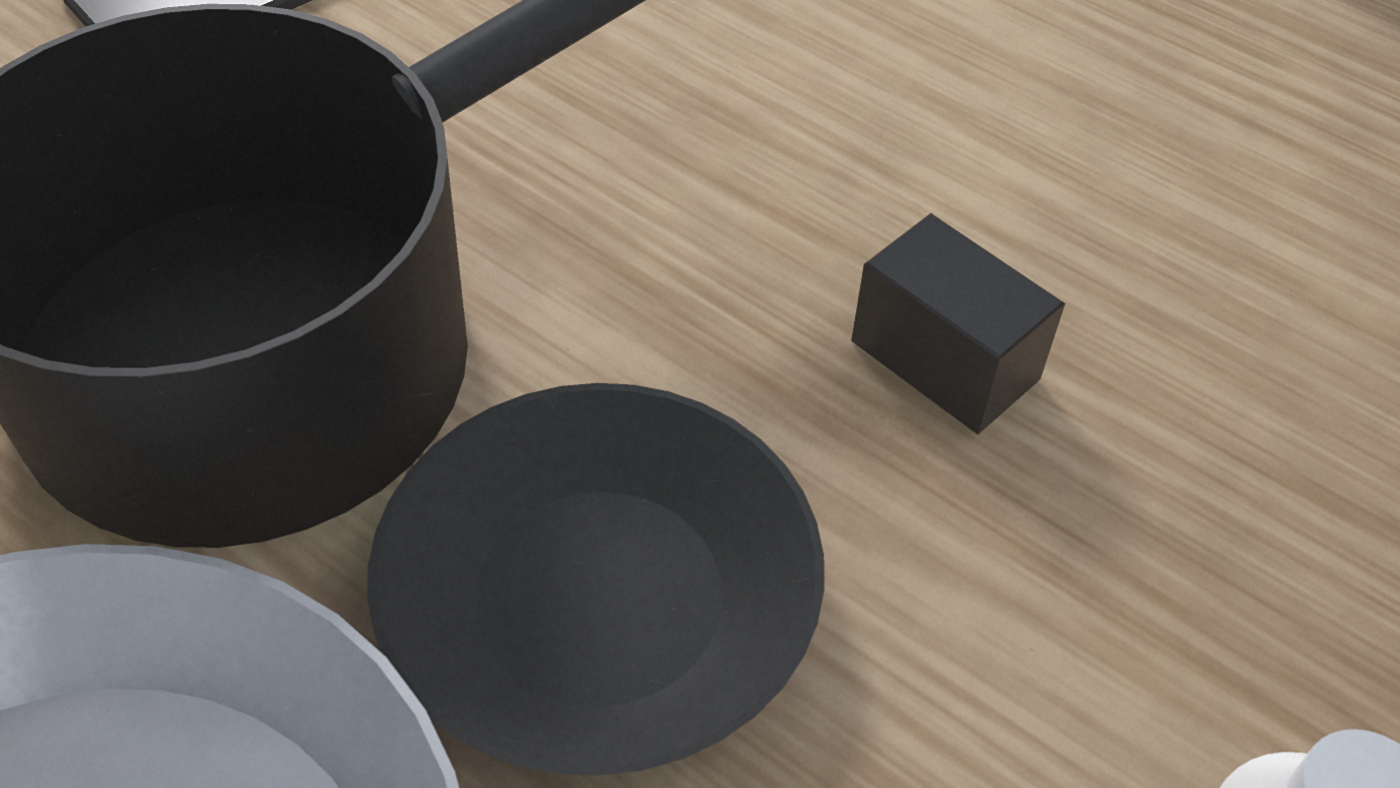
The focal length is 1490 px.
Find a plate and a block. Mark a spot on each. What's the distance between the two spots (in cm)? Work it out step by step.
Plate: pixel (596, 578), depth ≈ 49.3 cm
Block: pixel (955, 322), depth ≈ 51.3 cm
Offset across the image ≈ 14.9 cm
Depth offset = 51.3 - 49.3 = 2.0 cm
Total distance = √(offset across the image² + depth offset²) = √(14.9² + 2.0²) = 15.0 cm
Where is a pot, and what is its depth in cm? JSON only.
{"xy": [235, 244], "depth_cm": 58.2}
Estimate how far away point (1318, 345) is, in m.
0.569
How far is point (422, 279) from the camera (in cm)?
47.4
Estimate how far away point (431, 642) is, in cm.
46.5
